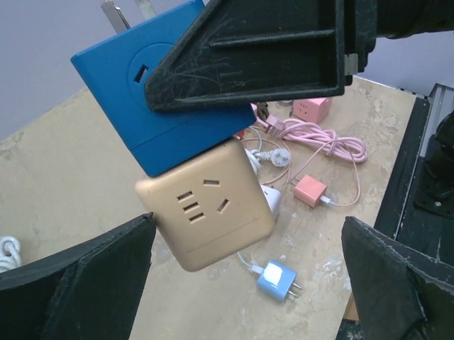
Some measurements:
### To reach the small blue charger, which vertical direction in the picture must the gold cube socket travel?
down

### To reach the gold cube socket, which is stationary, would the small blue charger move closer to the camera or farther from the camera?
closer

### Relative to the gold cube socket, is the small blue charger on the left or the right in the image?
right

### I need to know whether the gold cube socket is too wide for fingers that open to 0.094 meters. Is it? (yes/no)
no

